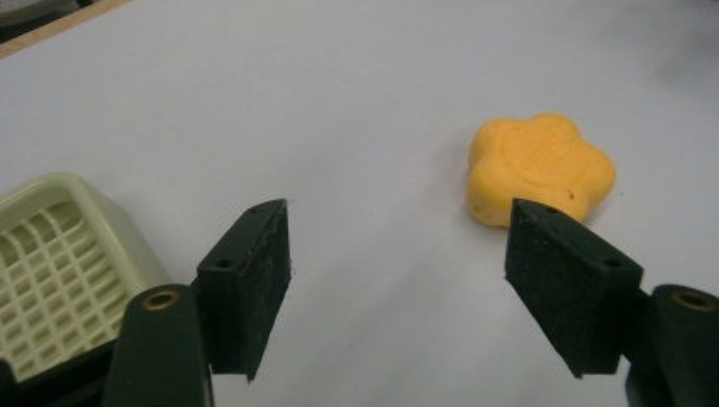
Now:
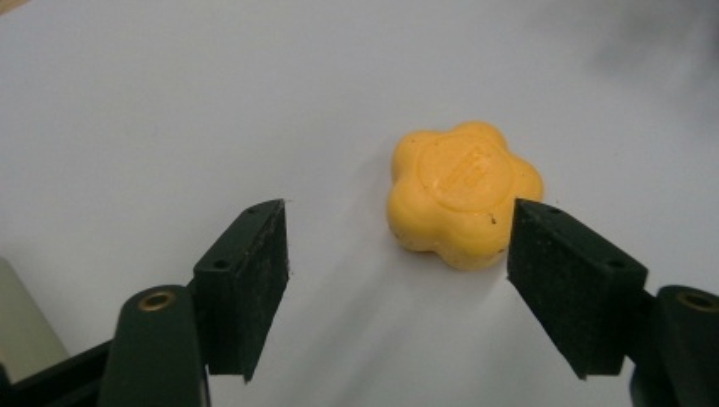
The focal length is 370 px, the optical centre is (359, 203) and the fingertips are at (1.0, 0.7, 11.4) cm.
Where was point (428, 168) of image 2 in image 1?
[510, 149]
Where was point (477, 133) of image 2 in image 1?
[554, 122]
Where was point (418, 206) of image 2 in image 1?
[501, 179]
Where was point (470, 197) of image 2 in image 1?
[549, 175]
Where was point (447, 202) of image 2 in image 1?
[528, 177]
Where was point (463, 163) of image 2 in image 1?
[542, 146]
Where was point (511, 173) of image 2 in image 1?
[586, 158]
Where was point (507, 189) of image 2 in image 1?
[584, 170]
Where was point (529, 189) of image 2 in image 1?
[604, 172]
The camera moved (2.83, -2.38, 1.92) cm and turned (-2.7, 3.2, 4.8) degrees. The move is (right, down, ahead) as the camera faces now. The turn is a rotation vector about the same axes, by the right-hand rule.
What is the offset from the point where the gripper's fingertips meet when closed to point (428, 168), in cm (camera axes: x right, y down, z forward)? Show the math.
Same point in image 1: (510, 149)
Lens distortion: small
With the camera's turn undone = (510, 149) rotated by (2.7, -3.2, -4.8) degrees = (482, 121)
Parallax in x = 482 − 428 = 54 px
Pixels from centre = 482 − 359 = 123 px
Depth = (focal length × move right − pixels from centre × move ahead) ÷ parallax = (370 × 2.83 − 123 × 1.92) ÷ 54 = (1047.1 − 236.16) ÷ 54 = 810.94 ÷ 54 = 15.0 cm
Right of the camera = (x − centre x) × depth ÷ focal length = (428 − 359) × 15.0 ÷ 370 = 2.8 cm
Down from the camera = (y − centre y) × depth ÷ focal length = (168 − 203) × 15.0 ÷ 370 = -1.4 cm
Offset = (right, down, depth) − fingertips = (2.8, -1.4, 15.0) − (1.0, 0.7, 11.4) = (1.8, -2.1, 3.6) cm
Between the fingers? no
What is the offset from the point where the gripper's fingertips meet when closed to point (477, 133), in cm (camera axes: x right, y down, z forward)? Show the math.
Same point in image 1: (554, 122)
Lens distortion: small
With the camera's turn undone = (554, 122) rotated by (2.7, -3.2, -4.8) degrees = (523, 91)
Parallax in x = 523 − 477 = 46 px
Pixels from centre = 523 − 359 = 164 px
Depth = (focal length × move right − pixels from centre × move ahead) ÷ parallax = (370 × 2.83 − 164 × 1.92) ÷ 46 = (1047.1 − 314.88) ÷ 46 = 732.22 ÷ 46 = 15.9 cm
Right of the camera = (x − centre x) × depth ÷ focal length = (477 − 359) × 15.9 ÷ 370 = 5.1 cm
Down from the camera = (y − centre y) × depth ÷ focal length = (133 − 203) × 15.9 ÷ 370 = -3.0 cm
Offset = (right, down, depth) − fingertips = (5.1, -3.0, 15.9) − (1.0, 0.7, 11.4) = (4.1, -3.7, 4.5) cm
Between the fingers? no
